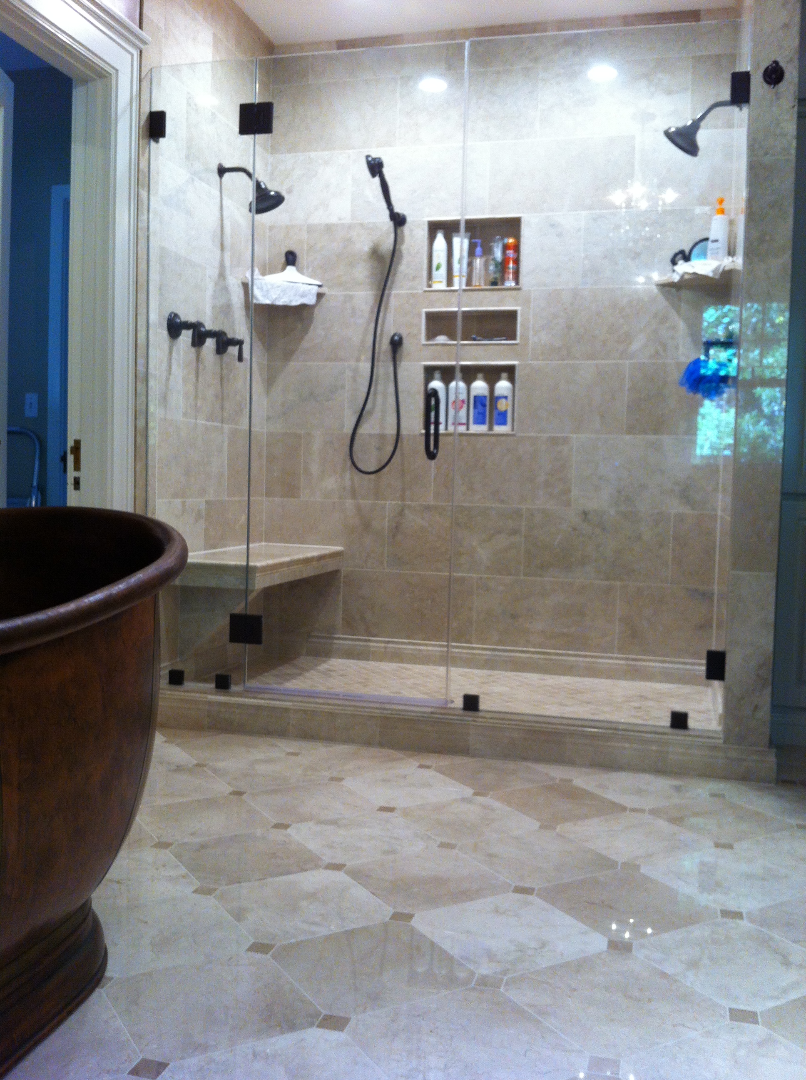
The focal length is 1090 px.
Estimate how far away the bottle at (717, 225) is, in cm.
424.1
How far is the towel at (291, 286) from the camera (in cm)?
473.2
